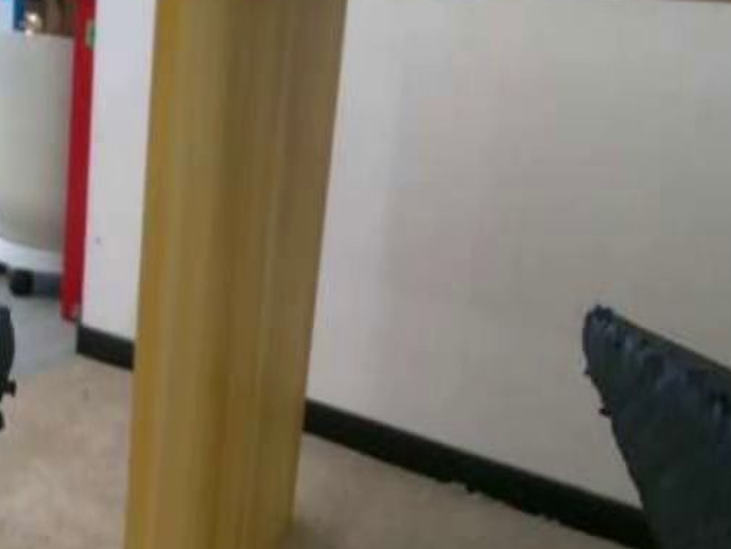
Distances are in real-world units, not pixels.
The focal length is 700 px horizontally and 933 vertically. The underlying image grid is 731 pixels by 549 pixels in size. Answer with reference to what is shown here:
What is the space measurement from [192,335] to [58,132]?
108.9 centimetres

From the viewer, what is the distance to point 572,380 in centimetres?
104.6

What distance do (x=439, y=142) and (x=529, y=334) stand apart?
0.811 ft

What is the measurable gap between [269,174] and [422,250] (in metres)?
0.449

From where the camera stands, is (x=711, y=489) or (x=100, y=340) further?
(x=100, y=340)

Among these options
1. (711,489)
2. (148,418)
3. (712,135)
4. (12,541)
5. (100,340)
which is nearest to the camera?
(711,489)

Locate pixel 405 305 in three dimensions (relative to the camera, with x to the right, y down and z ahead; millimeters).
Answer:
(57, 38, 1114)

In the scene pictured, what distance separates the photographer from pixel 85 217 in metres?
1.394

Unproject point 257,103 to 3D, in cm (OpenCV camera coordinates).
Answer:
(-10.0, -11.7, 64.5)

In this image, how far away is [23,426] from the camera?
39.13 inches

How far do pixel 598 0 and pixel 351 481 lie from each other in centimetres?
59.6

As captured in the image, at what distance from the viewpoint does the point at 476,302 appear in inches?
42.62

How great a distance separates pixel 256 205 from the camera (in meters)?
0.672

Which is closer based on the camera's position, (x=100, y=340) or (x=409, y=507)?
(x=409, y=507)

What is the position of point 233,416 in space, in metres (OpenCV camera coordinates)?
(-0.134, 0.108, 0.693)

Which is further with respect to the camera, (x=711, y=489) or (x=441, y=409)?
(x=441, y=409)

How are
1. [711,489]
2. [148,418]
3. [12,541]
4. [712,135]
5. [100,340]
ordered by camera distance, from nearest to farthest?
[711,489]
[148,418]
[12,541]
[712,135]
[100,340]

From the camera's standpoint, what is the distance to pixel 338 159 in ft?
3.692

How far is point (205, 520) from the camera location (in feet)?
2.187

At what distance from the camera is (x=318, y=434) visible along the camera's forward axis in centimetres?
115.8

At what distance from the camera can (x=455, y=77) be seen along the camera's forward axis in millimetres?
1067

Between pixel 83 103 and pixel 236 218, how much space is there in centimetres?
91.2

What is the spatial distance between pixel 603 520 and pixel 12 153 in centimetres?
130.6
